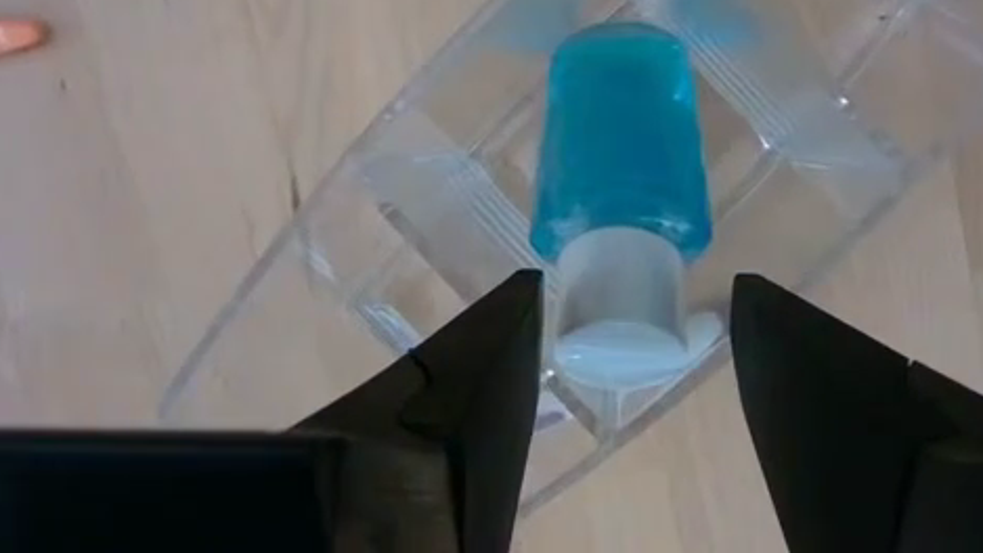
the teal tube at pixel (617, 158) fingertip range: 25 millimeters.
